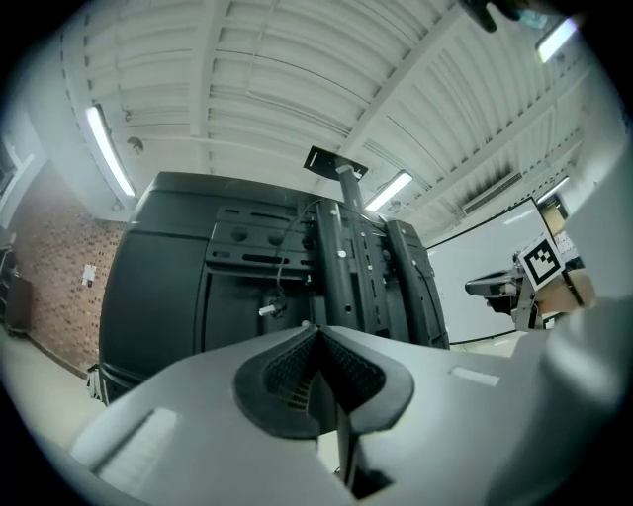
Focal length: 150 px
Input: Can you tell me which is farther away, the spot at (x=212, y=311) or the spot at (x=391, y=160)? Format: JSON
Output: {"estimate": "spot at (x=391, y=160)"}
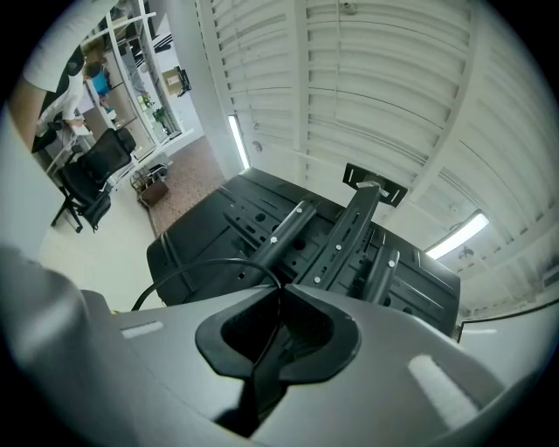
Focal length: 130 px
Input: Can you tell me which is farther away, the spot at (x=223, y=121) or the screen stand at pixel (x=355, y=230)? Format: JSON
Output: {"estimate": "spot at (x=223, y=121)"}
